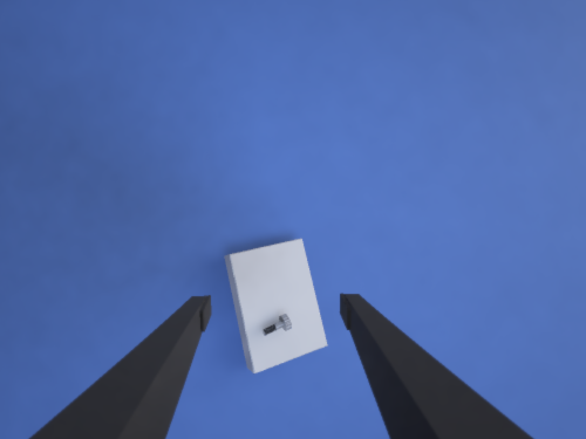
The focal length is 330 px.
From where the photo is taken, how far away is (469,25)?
467 millimetres

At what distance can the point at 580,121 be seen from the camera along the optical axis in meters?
0.538

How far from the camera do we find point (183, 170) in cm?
26.7

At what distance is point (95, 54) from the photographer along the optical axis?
25.2 centimetres

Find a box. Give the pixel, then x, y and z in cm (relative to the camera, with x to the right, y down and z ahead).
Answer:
[272, 296], at (-1.7, 6.1, 26.0)

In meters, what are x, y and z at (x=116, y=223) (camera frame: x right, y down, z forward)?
(-0.135, 0.003, 0.240)

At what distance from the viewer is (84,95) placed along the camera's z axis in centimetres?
24.4

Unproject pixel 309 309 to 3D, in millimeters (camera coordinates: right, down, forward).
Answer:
(13, 74, 272)

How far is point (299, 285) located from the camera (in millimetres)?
272

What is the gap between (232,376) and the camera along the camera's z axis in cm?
25.7

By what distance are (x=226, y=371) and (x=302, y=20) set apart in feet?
1.156

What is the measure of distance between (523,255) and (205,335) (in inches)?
15.45

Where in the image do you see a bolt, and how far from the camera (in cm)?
(278, 326), 25.0 cm

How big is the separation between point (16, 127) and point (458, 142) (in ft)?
1.471

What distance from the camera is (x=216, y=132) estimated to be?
284mm
